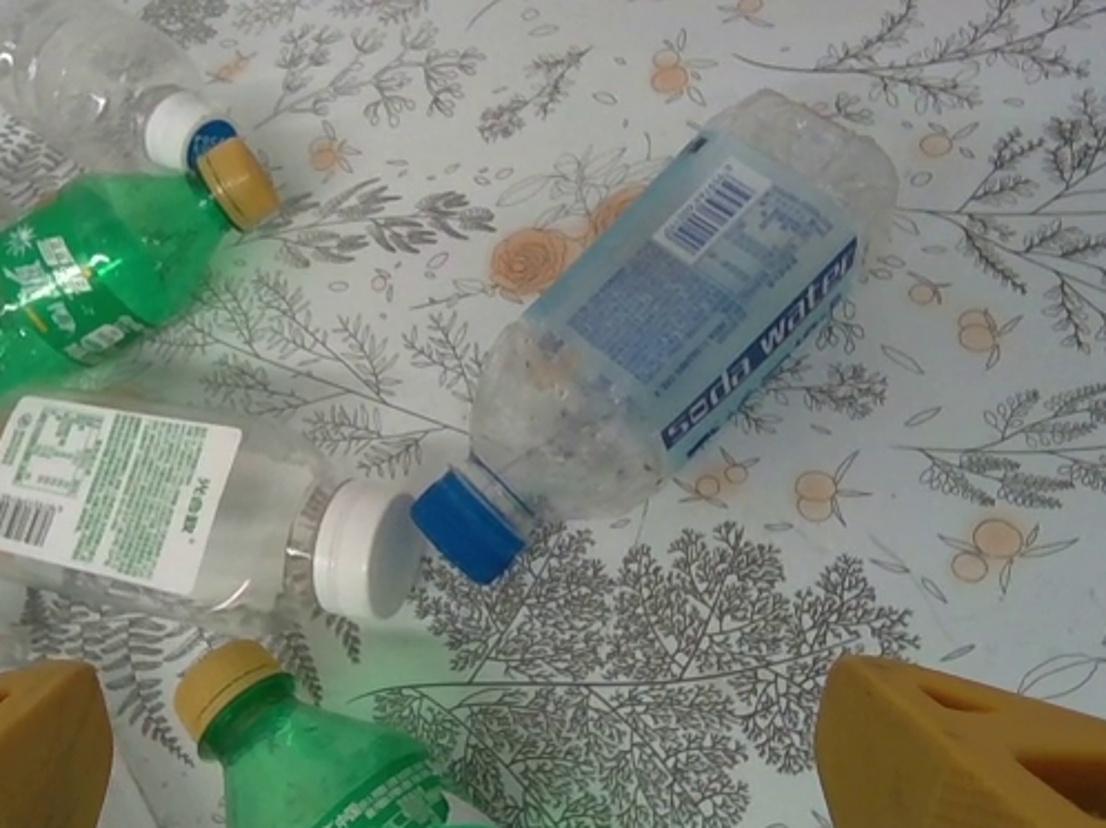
Q: Turn this picture upside down. Is the green bottle seen at (103, 263) then on the right or left of the white-labelled bottle seen at (734, 254)?
a: right
b: left
A: a
Q: Suppose the length of the white-labelled bottle seen at (734, 254) minus the length of the blue cap seen at (451, 513) came out below zero. Must something have gone wrong?
a: yes
b: no
A: a
Q: Slicing the image top to bottom at a point between the green bottle seen at (103, 263) and the white-labelled bottle seen at (734, 254), would the green bottle seen at (103, 263) be in the left or right half?
a: left
b: right
A: a
Q: If pixels are streamed from the bottom row upward, does the blue cap seen at (451, 513) arrive before the white-labelled bottle seen at (734, 254)?
a: yes
b: no
A: a
Q: In pixel coordinates with the origin at the top-left and y increasing downward, which has the smaller y value: the blue cap seen at (451, 513) or the white-labelled bottle seen at (734, 254)?
a: the white-labelled bottle
b: the blue cap
A: a
